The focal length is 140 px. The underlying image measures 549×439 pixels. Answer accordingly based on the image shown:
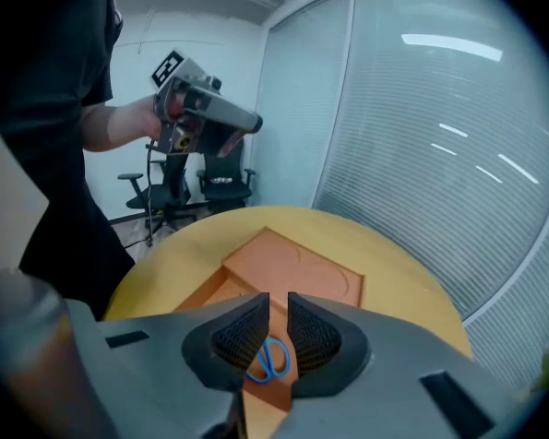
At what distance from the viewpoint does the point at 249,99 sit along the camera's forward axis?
1.347 m

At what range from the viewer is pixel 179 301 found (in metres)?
0.210

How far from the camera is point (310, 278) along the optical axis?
23.2 cm

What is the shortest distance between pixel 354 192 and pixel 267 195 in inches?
37.73

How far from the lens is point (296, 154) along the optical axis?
3.331 feet

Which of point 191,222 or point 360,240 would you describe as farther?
point 191,222

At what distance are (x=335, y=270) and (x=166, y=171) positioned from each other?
128.6 centimetres

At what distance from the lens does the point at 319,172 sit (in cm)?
86.0

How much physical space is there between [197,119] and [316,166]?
0.853 meters

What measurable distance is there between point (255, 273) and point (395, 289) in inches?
16.10

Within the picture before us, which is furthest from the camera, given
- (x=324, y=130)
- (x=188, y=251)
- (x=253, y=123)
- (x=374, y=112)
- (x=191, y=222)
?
(x=191, y=222)

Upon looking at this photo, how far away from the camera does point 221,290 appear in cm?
24.1

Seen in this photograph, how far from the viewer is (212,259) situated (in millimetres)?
314

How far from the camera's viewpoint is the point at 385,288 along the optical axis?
30.5 centimetres

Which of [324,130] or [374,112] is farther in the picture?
[324,130]

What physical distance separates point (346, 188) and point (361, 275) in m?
0.627

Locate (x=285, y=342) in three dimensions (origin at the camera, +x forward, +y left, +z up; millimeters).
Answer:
(181, -18, -201)

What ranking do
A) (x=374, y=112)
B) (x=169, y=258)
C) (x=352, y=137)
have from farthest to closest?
1. (x=352, y=137)
2. (x=374, y=112)
3. (x=169, y=258)

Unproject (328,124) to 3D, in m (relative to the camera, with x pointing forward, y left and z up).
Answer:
(0.732, -0.326, 0.589)

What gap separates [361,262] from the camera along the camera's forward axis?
38.8 centimetres

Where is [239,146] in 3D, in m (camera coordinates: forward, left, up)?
(1.483, 0.403, 0.847)

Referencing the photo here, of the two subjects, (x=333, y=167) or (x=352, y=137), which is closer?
(x=352, y=137)

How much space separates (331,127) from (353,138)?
165mm
